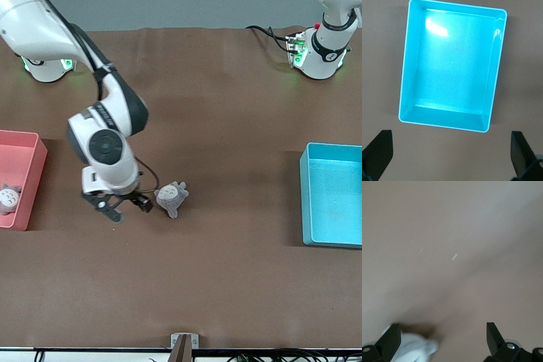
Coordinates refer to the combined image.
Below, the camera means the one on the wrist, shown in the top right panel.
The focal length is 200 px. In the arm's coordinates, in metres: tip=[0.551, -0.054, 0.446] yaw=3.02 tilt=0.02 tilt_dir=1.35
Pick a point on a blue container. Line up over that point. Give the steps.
Blue container: at (453, 65)
Where the gripper would land: (461, 71)
Error right in the image ≈ -0.025 m
Error up in the image ≈ 0.020 m
Image right, in the arm's axes = (cos(yaw), sin(yaw)) = (cos(3.02), sin(3.02)) = (-0.993, 0.121)
Image up, in the arm's axes = (-sin(yaw), cos(yaw)) = (-0.121, -0.993)
Move = error right × image right + error up × image up = -0.025 × (-0.993, 0.121) + 0.020 × (-0.121, -0.993) = (0.022, -0.023) m
Target = tip + move = (0.551, -0.054) + (0.022, -0.023) = (0.573, -0.077) m
Length of the move = √(0.022² + (-0.023)²) = 0.032 m
Lined up before moving (within 0.02 m)? 0.032 ≥ 0.02, so no
